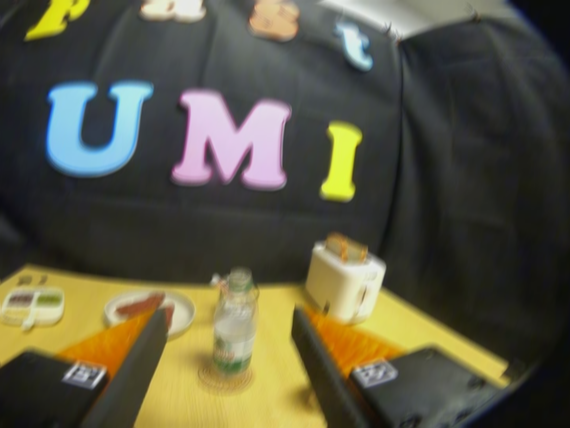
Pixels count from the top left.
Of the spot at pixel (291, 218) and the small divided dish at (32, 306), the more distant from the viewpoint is the spot at pixel (291, 218).
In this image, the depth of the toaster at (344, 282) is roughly fifty-two centimetres.
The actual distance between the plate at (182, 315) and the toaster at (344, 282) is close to thirty-five centimetres.
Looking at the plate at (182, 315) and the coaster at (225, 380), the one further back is the plate.
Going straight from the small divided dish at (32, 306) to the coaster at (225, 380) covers forty-three centimetres.
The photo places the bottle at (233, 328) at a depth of thirty centimetres.
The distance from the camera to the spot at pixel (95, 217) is fifty-four centimetres.
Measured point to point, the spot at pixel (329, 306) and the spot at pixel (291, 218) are thirty-five centimetres apart.
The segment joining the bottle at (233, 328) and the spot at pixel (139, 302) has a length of thirty-one centimetres.
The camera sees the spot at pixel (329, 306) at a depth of fifty-four centimetres.
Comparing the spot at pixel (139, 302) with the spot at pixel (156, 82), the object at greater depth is the spot at pixel (156, 82).
